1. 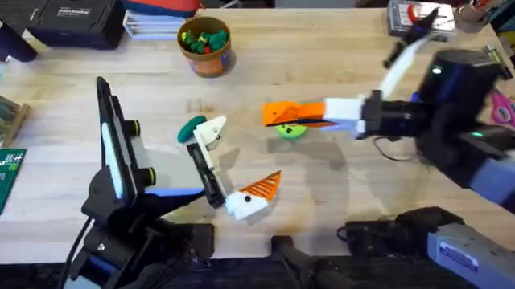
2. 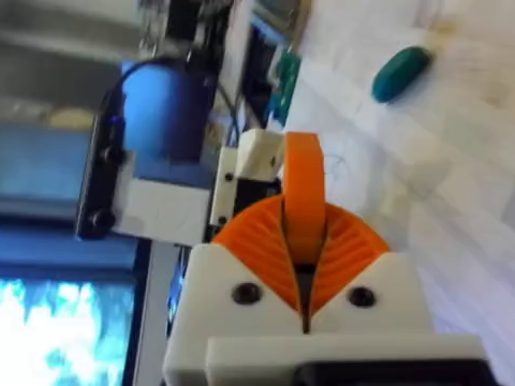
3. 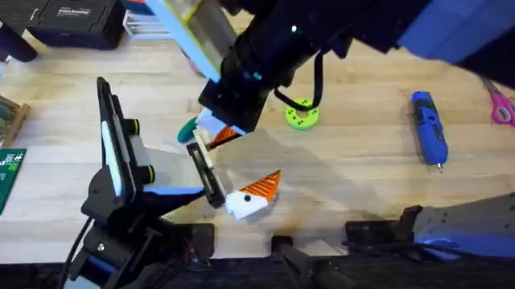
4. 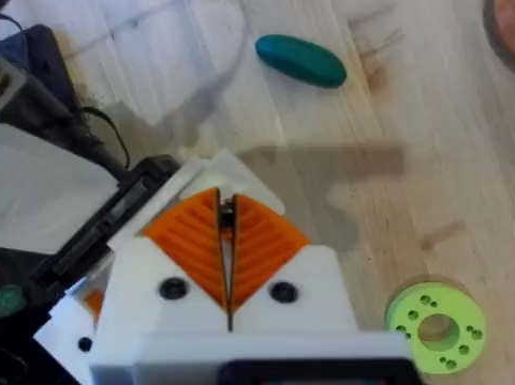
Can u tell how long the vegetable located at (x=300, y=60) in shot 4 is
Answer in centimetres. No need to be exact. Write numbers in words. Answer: nine centimetres
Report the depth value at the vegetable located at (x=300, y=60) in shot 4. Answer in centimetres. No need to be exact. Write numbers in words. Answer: thirty-six centimetres
